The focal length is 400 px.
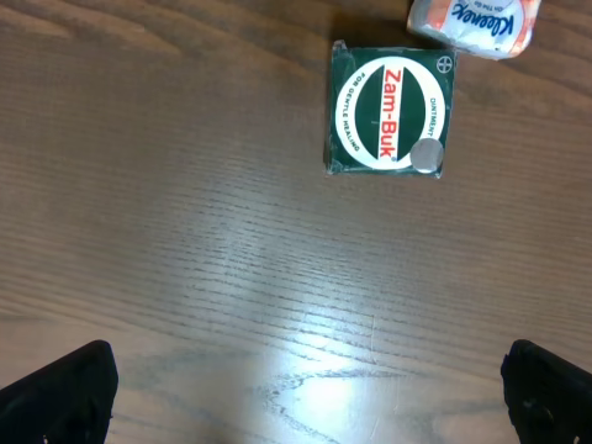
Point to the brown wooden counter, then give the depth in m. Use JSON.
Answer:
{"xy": [154, 222], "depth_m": 0.249}

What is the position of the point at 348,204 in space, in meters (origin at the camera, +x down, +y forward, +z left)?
(-0.011, 0.239, -0.031)

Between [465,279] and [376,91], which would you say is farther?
[465,279]

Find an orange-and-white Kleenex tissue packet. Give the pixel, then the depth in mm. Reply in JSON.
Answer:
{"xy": [469, 25], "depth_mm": 185}

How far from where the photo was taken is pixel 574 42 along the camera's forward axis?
0.683 ft

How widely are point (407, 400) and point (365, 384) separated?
0.106ft

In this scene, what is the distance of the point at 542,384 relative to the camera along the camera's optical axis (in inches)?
2.92

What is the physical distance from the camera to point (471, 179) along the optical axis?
0.231 m

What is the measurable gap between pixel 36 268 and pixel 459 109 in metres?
0.279

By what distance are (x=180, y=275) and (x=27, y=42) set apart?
0.517 ft

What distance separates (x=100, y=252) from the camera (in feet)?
0.841

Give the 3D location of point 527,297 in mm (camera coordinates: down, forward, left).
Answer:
(48, 249, -147)

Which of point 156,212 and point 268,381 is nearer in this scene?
point 156,212

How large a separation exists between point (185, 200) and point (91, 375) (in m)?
0.163

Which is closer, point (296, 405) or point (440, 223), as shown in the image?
point (440, 223)

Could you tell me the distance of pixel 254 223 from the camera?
0.246 meters

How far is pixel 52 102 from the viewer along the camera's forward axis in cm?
23.2

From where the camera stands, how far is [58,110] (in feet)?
0.765

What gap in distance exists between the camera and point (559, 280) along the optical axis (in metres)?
0.245

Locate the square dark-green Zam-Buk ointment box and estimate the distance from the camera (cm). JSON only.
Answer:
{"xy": [387, 111], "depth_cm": 20.1}
